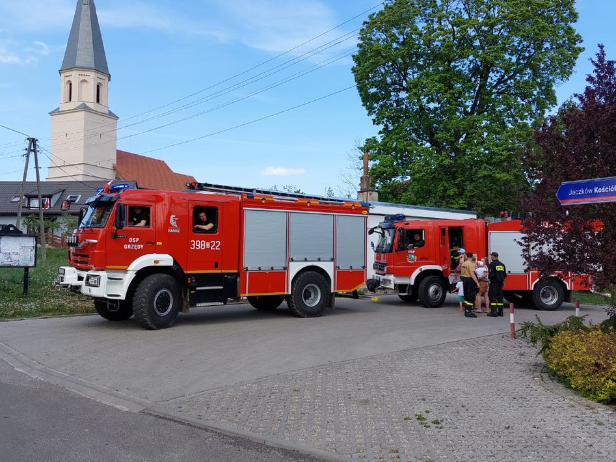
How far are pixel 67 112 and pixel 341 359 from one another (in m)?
75.5

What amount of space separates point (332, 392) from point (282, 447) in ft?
5.93

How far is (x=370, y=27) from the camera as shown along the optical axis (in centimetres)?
2856

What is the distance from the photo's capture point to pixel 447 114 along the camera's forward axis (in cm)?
2649

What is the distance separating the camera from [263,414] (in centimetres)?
607

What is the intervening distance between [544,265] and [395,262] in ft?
26.2

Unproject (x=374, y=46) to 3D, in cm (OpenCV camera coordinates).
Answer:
(317, -872, 2775)

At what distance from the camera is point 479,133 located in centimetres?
2565

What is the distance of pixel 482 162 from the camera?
25.8m

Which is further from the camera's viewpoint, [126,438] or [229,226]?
[229,226]

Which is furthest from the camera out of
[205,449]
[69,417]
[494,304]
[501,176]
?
[501,176]

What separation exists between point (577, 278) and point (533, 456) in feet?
19.4

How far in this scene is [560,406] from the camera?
6.27m

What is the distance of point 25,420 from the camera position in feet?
19.5

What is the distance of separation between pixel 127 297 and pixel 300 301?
13.7ft

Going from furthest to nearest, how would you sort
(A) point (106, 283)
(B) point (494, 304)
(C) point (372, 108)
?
1. (C) point (372, 108)
2. (B) point (494, 304)
3. (A) point (106, 283)

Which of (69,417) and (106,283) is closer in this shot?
(69,417)

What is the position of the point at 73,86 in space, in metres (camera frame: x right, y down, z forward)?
(-29.65, -18.25, 74.93)

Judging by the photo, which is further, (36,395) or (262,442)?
(36,395)

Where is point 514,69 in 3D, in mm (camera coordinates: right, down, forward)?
(9406, -7371, 26648)

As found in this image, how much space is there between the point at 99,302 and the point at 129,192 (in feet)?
8.93

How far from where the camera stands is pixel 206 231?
12944 millimetres

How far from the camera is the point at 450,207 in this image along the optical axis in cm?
2680
